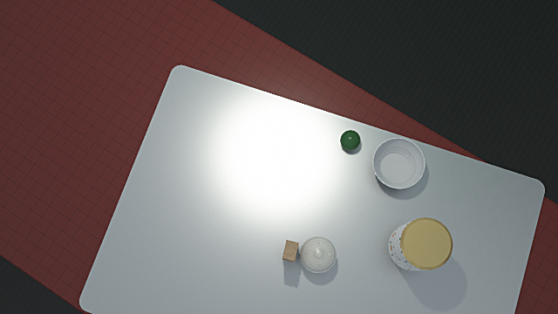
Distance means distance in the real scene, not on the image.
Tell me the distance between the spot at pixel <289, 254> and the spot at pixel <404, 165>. 9.9 inches
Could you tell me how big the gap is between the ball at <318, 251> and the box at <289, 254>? 0.2 inches
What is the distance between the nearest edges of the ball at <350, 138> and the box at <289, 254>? 6.8 inches
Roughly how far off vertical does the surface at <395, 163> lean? 90°
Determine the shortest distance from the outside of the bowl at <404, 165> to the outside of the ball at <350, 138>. 1.2 inches
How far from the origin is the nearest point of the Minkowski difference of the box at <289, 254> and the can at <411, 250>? 5.6 inches
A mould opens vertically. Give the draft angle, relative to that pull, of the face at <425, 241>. 90°
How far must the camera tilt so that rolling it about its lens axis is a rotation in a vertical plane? 78°
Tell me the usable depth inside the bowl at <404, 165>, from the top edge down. 1.4 inches
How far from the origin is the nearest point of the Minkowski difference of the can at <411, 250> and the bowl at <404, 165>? 2.1 inches
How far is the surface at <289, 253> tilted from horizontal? 0°
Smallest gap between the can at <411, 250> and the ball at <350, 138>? 5.6 inches
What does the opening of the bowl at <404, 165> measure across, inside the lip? 3.2 inches
